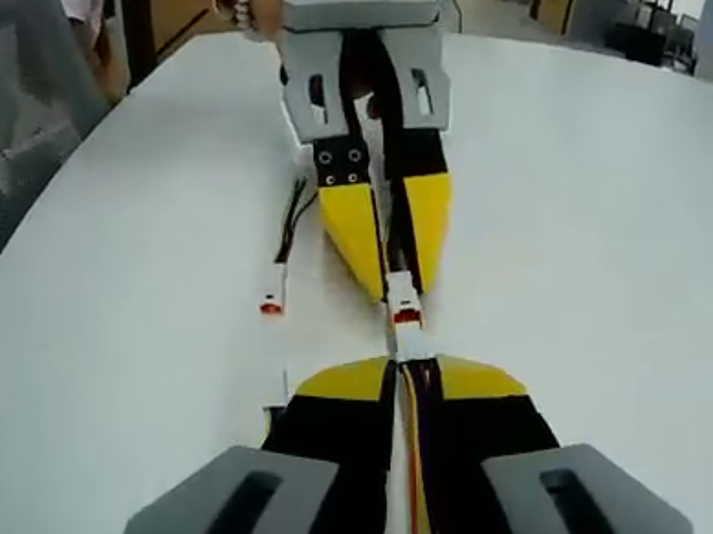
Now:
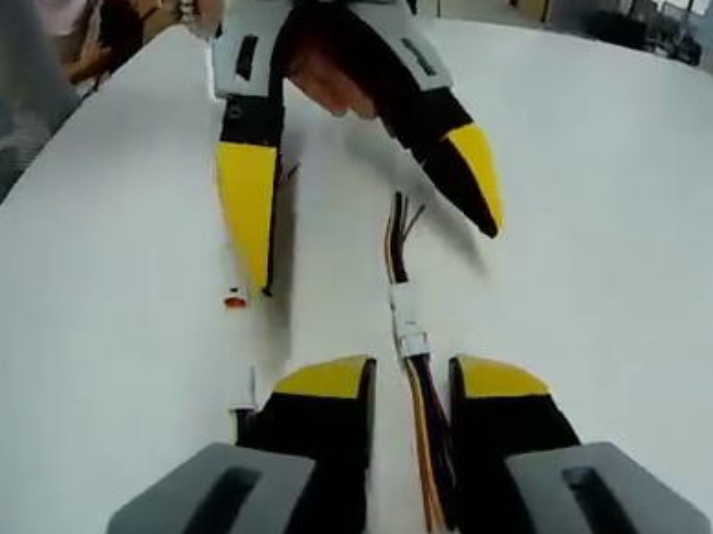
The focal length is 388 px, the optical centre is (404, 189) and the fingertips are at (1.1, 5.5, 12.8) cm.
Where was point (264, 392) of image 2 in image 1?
[290, 393]
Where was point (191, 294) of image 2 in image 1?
[225, 297]
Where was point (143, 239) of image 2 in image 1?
[180, 244]
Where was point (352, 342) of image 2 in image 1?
[378, 344]
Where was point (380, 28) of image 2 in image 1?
[396, 58]
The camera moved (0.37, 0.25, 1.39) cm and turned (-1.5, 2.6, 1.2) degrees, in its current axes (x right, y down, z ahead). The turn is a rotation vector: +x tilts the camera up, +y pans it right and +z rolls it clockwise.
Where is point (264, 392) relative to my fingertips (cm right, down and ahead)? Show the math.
Same point in image 1: (290, 393)
Lens distortion: too large to triangulate
Estimated depth ≈ 11.9 cm
Right of the camera ≈ -5.0 cm
Down from the camera ≈ 7.3 cm
From the fingertips = (right, down, depth) - fingertips = (-5.0, 7.3, 11.9) - (1.1, 5.5, 12.8) = (-6.1, 1.8, -0.9) cm
Between the fingers? no
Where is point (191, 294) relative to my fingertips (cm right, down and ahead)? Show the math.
Same point in image 1: (225, 297)
Lens distortion: too large to triangulate
Estimated depth ≈ 14.6 cm
Right of the camera ≈ -9.3 cm
Down from the camera ≈ 4.6 cm
From the fingertips = (right, down, depth) - fingertips = (-9.3, 4.6, 14.6) - (1.1, 5.5, 12.8) = (-10.4, -0.9, 1.8) cm
Between the fingers? no
